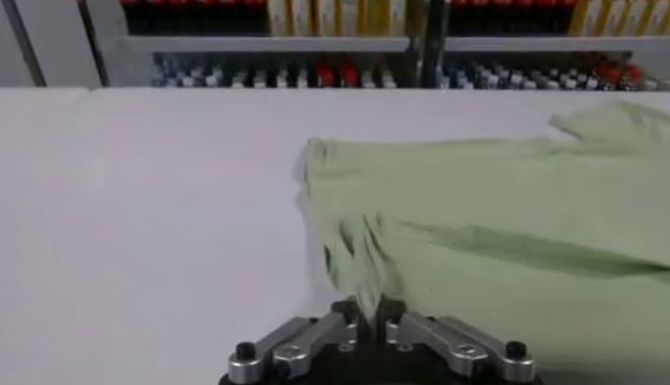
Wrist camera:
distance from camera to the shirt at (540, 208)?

0.392 m

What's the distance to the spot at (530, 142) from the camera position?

0.483 m

